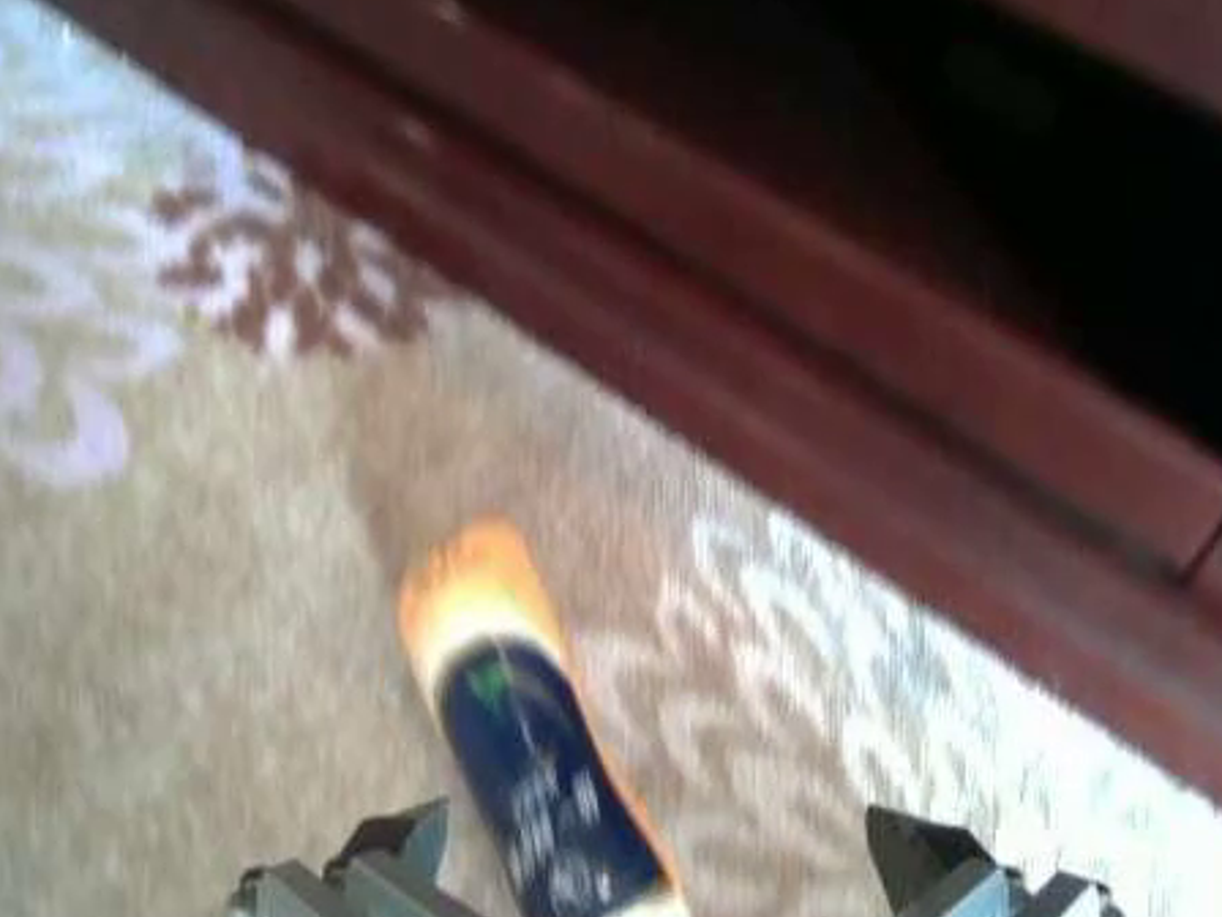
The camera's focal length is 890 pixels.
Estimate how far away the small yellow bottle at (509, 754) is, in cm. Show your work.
True size ≈ 5.2 cm
Endpoints: (464, 775), (586, 720)
Apparent size = √((586 - 464)² + (775 - 720)²) = 134 px
Depth = focal length × true size / apparent size = 890 × 5.2 / 134 = 34.5 cm
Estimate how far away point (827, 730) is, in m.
0.444
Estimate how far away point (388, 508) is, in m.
0.465
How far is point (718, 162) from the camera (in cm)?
47.4
